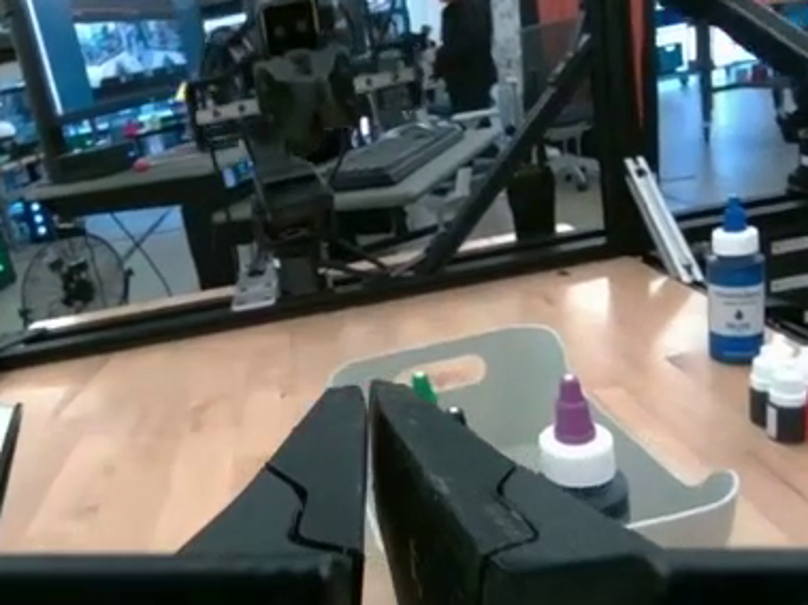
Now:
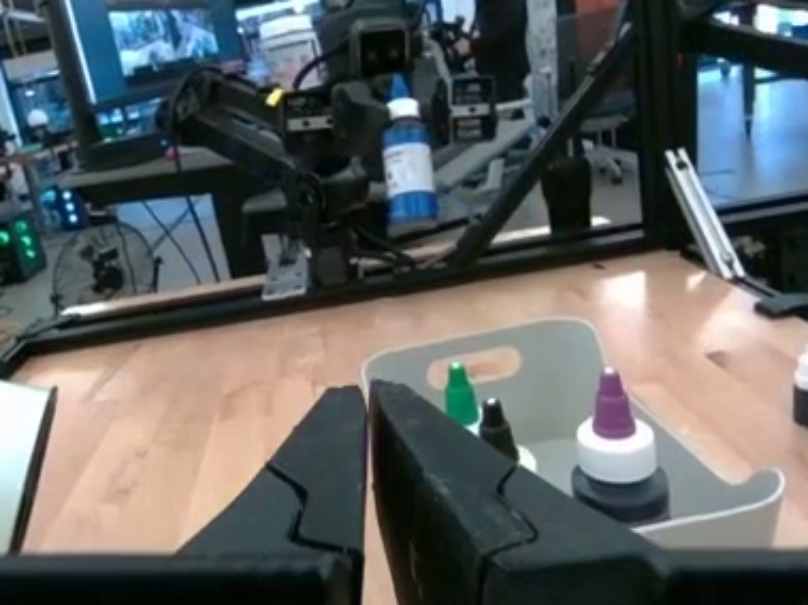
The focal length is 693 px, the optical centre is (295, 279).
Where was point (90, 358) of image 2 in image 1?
[58, 373]
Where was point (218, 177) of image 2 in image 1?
[187, 188]
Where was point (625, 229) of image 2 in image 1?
[588, 235]
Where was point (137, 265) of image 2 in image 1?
[107, 277]
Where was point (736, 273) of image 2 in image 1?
[695, 278]
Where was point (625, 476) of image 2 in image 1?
[586, 480]
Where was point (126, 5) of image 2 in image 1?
[92, 16]
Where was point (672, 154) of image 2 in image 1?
[631, 161]
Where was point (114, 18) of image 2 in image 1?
[79, 29]
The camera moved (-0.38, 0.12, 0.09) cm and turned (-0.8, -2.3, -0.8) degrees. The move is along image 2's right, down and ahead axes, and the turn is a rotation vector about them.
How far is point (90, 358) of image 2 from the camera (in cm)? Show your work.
In image 1: (58, 373)
Lens distortion: small
With the camera's turn undone = (58, 373) rotated by (0.8, 2.3, 0.8) degrees = (88, 359)
Parallax in x = 88 - 90 = -2 px, too small to triangulate
Depth by eye ≈ 76.1 cm
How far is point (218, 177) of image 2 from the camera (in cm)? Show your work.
In image 1: (187, 188)
Lens distortion: small
With the camera's turn undone = (187, 188) rotated by (0.8, 2.3, 0.8) degrees = (216, 177)
Parallax in x = 216 - 218 = -2 px, too small to triangulate
Depth by eye ≈ 116.4 cm
